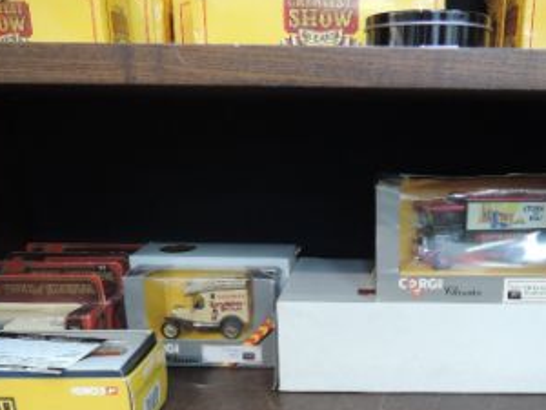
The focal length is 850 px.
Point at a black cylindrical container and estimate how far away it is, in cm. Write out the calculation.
Pixel: (428, 30)
Edge pixels: (366, 30), (488, 30)
Span in the image = 488 - 366 = 122 px
True span ≈ 9.2 cm
Depth = focal length × true span / span in the image = 850 × 9.2 / 122 = 64.1 cm
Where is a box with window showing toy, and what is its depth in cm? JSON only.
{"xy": [486, 237], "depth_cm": 75.0}
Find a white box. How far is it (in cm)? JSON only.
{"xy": [434, 339], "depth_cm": 74.6}
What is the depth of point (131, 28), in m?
0.698
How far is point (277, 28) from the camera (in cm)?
67.2
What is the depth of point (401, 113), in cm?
90.3
